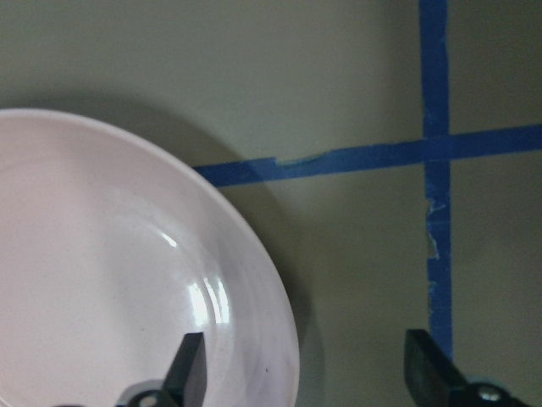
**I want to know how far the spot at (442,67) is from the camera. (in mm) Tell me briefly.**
From the lens, the spot at (442,67) is about 141 millimeters away.

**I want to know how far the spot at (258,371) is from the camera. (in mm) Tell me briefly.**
From the lens, the spot at (258,371) is about 183 millimeters away.

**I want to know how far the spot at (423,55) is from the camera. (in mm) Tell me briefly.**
From the lens, the spot at (423,55) is about 140 millimeters away.

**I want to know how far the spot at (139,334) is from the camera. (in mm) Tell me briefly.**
From the lens, the spot at (139,334) is about 181 millimeters away.

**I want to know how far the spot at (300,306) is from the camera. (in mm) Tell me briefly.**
From the lens, the spot at (300,306) is about 173 millimeters away.

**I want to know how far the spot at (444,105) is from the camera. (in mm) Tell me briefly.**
From the lens, the spot at (444,105) is about 144 millimeters away.

